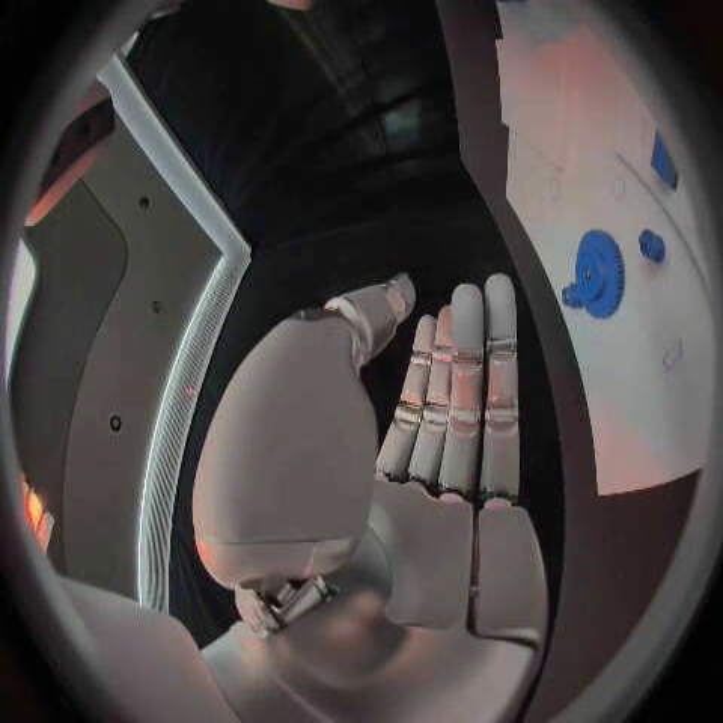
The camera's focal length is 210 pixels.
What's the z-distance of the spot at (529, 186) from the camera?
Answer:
About 24.8cm.
